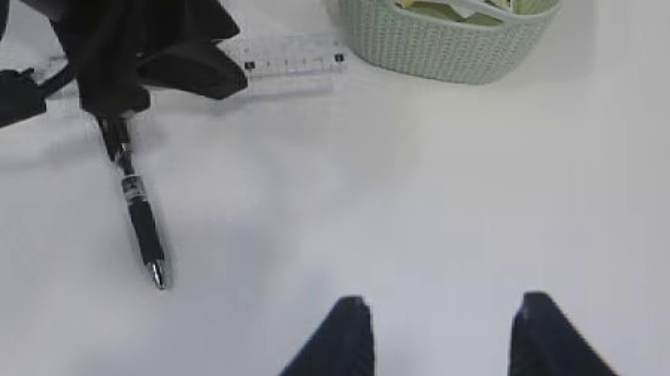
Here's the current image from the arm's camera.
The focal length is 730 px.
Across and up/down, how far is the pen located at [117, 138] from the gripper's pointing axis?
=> The gripper should go 18.8 centimetres to the left and 9.7 centimetres down.
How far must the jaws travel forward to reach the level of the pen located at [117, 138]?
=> 31.7 centimetres.
